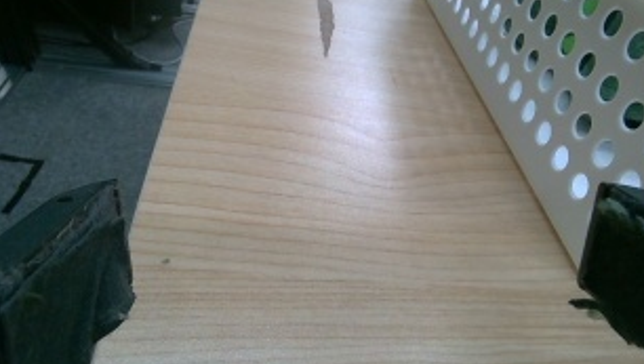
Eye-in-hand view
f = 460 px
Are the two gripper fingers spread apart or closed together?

The two gripper fingers are spread apart.

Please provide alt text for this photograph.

A view between two dark gripper fingers shows a light wood-grain surface with a pale perforated container wall on the right and a grey floor on the left.

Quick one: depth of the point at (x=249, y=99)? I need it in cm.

20.6 cm

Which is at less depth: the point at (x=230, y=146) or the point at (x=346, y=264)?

the point at (x=346, y=264)

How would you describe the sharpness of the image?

The image is somewhat soft and lacks fine detail.

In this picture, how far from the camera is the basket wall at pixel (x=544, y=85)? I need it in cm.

18.8 cm

